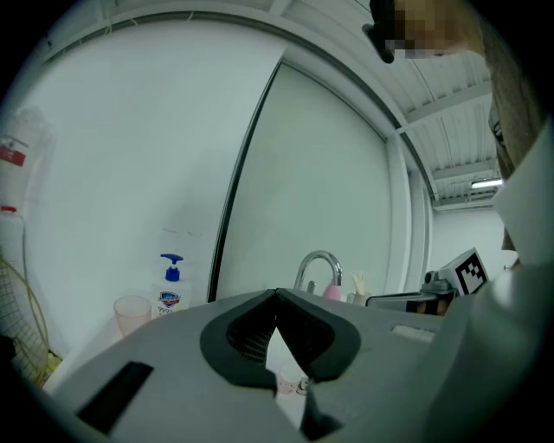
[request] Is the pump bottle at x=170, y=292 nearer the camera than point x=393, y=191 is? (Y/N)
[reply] Y.
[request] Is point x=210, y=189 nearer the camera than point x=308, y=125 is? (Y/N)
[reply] Y.
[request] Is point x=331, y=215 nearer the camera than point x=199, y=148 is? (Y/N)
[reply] N.
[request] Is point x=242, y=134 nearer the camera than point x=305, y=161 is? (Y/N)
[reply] Y.
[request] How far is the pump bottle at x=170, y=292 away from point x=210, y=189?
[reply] 29.6 centimetres.
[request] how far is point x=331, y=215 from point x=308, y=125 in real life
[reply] 61.9 centimetres.
